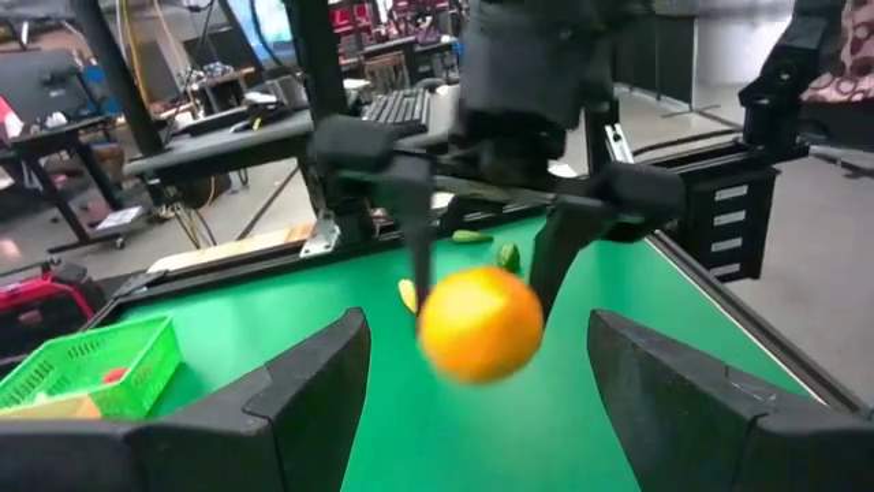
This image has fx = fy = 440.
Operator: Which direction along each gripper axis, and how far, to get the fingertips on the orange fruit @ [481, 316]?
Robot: right: 0.7 centimetres, down: 3.6 centimetres and forward: 7.3 centimetres
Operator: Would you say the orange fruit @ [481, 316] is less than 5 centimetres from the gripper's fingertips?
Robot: no
